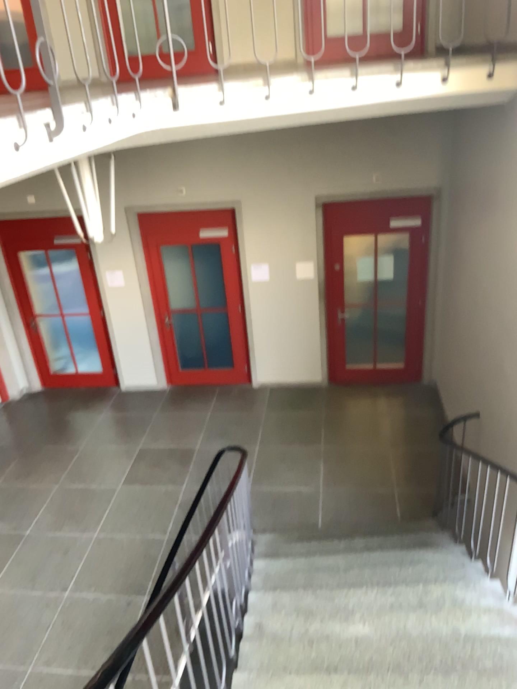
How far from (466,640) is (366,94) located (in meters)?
3.28

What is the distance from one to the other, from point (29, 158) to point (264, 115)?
1.69m

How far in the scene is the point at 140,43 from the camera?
320 cm

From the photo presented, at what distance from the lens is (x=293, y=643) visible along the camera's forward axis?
3.13 m

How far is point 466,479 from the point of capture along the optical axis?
421 centimetres

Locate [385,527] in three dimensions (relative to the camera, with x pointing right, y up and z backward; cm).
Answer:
(108, -159, -500)

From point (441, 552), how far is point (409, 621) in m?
1.18

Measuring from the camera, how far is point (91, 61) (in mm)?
2736

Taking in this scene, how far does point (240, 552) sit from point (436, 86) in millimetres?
3128

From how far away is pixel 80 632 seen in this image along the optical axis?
14.4 feet

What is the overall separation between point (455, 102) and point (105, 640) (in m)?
4.56

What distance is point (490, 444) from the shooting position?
4082 mm

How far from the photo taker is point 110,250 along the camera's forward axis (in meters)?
4.96

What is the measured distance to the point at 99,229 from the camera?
4.34 m

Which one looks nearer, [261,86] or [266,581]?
[261,86]

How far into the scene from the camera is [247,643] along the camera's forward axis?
3146 millimetres

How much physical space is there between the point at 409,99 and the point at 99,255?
2752 millimetres

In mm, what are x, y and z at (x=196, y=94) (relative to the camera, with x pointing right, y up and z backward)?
(-379, 1497, -3498)

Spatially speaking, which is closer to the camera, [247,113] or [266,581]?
[247,113]

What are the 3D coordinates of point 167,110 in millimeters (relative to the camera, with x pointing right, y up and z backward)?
(-536, 1344, -3359)
